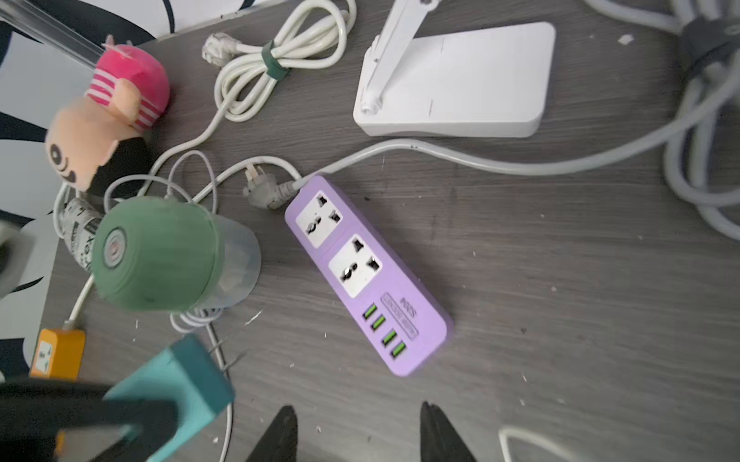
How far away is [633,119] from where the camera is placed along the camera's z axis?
20.2cm

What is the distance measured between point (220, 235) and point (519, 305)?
0.236 meters

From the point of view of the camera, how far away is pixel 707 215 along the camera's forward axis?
6.97 inches

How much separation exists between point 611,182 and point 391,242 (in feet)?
0.496

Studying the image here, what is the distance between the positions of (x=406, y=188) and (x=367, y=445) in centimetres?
19.2

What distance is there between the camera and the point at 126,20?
485 millimetres

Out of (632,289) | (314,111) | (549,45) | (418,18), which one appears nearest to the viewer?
(418,18)

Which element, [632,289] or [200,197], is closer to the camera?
[632,289]

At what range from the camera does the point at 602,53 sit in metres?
0.217

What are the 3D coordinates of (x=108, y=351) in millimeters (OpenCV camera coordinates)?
(-338, 146, 387)

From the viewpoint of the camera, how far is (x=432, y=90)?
0.777ft

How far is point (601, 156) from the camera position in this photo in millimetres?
184

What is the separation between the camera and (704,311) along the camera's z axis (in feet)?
0.564

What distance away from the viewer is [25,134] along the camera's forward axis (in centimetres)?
49.7

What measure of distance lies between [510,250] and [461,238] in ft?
0.114

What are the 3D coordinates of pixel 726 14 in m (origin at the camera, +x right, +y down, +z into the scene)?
(0.202, -0.114, 0.184)

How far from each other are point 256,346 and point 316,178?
163mm

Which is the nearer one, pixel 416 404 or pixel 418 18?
pixel 418 18

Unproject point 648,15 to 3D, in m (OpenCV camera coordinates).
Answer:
(0.176, -0.127, 0.204)

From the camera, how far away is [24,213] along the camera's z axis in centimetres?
49.5

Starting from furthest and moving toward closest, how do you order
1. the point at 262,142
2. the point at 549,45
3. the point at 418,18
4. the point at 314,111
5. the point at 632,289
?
the point at 262,142, the point at 314,111, the point at 549,45, the point at 632,289, the point at 418,18

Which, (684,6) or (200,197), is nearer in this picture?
(684,6)

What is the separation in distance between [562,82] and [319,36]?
21.3cm
